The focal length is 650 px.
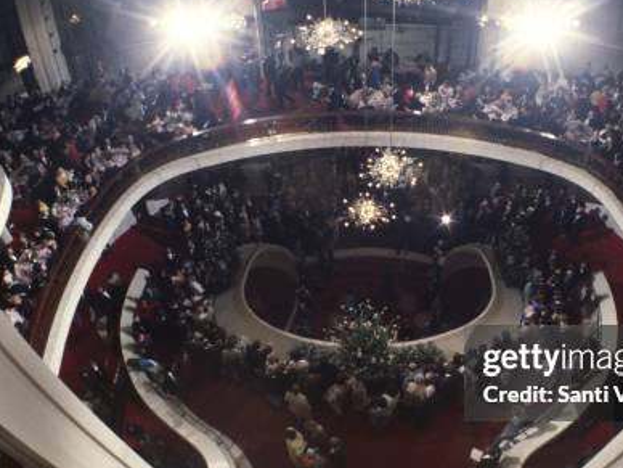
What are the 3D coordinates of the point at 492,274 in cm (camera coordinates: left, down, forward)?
(-396, 88, 1392)

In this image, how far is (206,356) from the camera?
11.8 metres

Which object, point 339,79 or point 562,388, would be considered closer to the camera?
point 562,388

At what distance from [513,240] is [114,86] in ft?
31.6

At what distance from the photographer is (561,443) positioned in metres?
9.93

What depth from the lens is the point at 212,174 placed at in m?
17.0

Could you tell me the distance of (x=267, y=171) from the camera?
1730cm

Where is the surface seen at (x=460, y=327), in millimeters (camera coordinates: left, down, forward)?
(-3130, 1961, 13394)

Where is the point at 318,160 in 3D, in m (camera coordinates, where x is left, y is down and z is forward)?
(-0.21, -1.91, 17.01)

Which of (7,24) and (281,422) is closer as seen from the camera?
(281,422)

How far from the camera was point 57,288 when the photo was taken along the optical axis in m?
10.6

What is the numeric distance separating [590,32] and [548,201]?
455cm

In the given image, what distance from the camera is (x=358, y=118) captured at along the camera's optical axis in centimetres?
1472

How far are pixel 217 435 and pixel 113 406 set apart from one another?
1.88m

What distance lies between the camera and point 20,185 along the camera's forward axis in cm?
1243

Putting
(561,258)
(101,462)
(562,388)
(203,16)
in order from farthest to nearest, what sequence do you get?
(203,16)
(561,258)
(562,388)
(101,462)

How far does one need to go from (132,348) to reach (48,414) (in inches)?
197

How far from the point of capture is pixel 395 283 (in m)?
15.6

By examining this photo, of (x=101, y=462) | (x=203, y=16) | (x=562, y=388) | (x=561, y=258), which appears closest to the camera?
(x=101, y=462)

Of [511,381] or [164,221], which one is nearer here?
[511,381]

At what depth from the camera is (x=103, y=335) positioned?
12.3 meters

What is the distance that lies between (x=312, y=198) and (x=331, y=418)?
25.4 ft

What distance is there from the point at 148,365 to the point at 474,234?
7812mm
